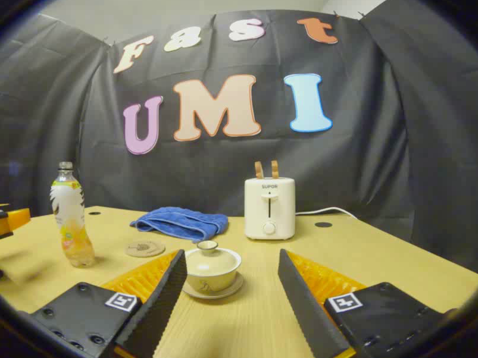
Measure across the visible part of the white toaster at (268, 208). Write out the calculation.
Physical size ≈ 13.2 cm
Endpoints: (244, 208), (295, 208)
Apparent size = 295 - 244 = 51 px
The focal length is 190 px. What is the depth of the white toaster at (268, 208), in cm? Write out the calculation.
Depth = focal length · physical size / apparent size = 190 · 13.2 / 51 = 49.2 cm
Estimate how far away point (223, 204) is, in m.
0.827
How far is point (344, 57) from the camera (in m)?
0.687
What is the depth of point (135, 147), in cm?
89.2
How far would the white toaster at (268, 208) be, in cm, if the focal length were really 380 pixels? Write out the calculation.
Depth = focal length · physical size / apparent size = 380 · 13.2 / 51 = 98.4 cm
